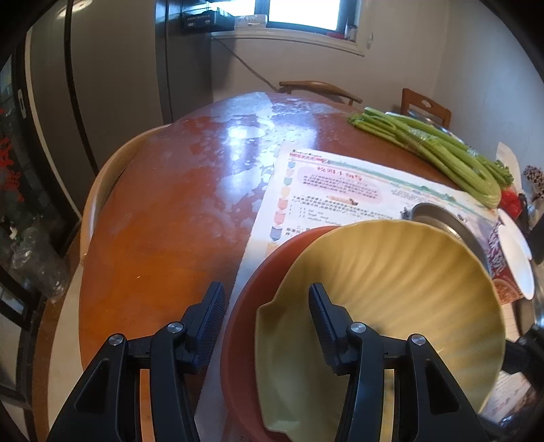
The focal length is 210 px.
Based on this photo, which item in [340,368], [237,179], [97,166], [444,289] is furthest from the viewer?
[97,166]

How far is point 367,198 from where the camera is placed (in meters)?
0.23

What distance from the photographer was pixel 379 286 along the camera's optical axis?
0.408ft

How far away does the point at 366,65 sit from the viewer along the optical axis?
2.918 feet

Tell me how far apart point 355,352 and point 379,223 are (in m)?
0.09

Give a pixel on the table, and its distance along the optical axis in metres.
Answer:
[190,190], 0.210 metres

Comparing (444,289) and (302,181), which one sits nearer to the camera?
(444,289)

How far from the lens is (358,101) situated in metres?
0.94

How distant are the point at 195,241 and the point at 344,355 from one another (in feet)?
0.46

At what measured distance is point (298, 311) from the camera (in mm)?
117

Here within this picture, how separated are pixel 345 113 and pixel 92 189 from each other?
0.62 m

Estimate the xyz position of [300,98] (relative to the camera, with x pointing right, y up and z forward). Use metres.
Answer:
(0.098, 0.412, 0.545)

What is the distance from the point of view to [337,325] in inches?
3.05

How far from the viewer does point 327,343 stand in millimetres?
75

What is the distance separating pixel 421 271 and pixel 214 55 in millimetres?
1396

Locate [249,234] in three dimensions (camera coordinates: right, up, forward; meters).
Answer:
(-0.016, -0.001, 0.176)

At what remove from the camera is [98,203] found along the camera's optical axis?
255mm

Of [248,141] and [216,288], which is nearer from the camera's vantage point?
[216,288]
